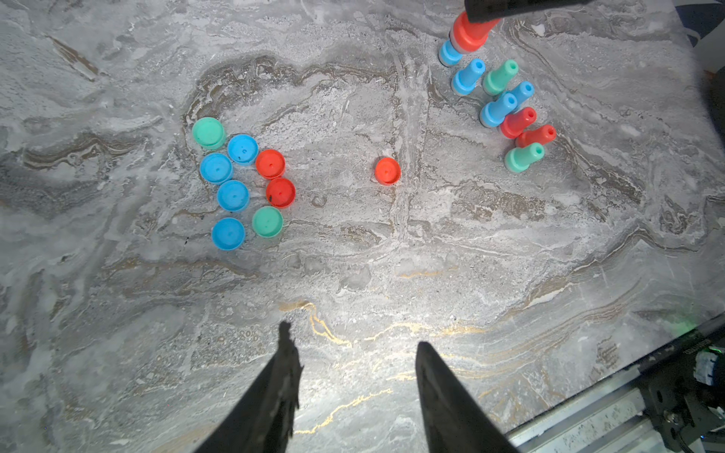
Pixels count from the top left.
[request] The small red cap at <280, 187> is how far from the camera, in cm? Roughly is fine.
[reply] 23 cm
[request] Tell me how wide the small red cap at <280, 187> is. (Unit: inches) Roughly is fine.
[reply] 1 in
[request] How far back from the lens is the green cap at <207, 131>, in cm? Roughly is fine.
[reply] 23 cm
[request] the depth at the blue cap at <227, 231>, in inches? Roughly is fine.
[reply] 9 in
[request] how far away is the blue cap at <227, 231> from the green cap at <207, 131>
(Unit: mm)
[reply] 88 mm
